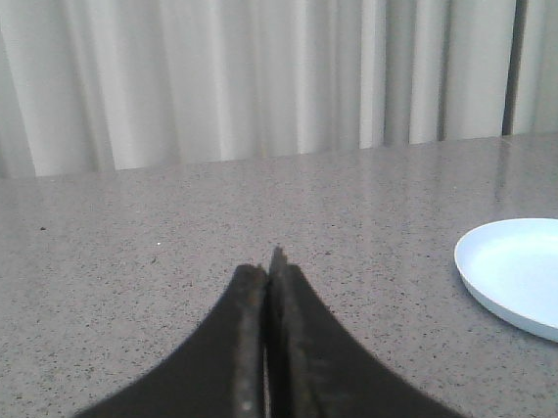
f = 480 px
Input: How far apart are the point at column 57, row 22 and the point at column 363, row 329 in real space, point to point, in cm? No need to be exact.
Output: Somewhere around 63 centimeters.
Input: How far apart are the point at column 42, row 56 and the point at column 140, row 60 in real space, point to point, in cm? No need to be exact.
Output: Somewhere around 14 centimeters.
Input: How far apart are the point at column 529, row 304 and the point at column 245, row 324 in real space, point to point, in cm? No need to be exact.
Output: Somewhere around 38 centimeters.
Input: please estimate depth for the point at column 20, row 299
[cm] No need to be exact.
Output: It's roughly 46 centimeters from the lens.
Input: please estimate depth for the point at column 57, row 22
[cm] No need to be exact.
Output: That's 70 centimeters.
Input: Which is the more distant of the point at column 42, row 56 and the point at column 245, row 324?
Output: I'd go with the point at column 42, row 56.
Input: Which is the more distant of the point at column 140, row 60 and the point at column 529, row 304?
Output: The point at column 140, row 60 is deeper.
Input: Checking: how far is the point at column 363, row 329 from my camera right now, in cm? No need to be exact.
Output: It's roughly 39 centimeters from the lens.
